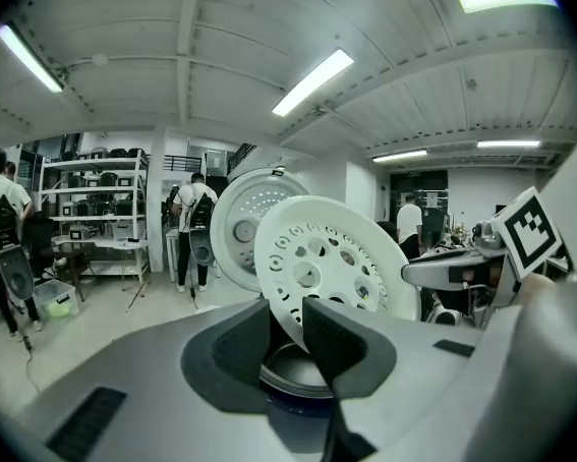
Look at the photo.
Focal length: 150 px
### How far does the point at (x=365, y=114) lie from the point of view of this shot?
201 centimeters

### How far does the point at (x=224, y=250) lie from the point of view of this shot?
27 centimeters

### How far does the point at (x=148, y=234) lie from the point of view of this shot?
204 centimeters

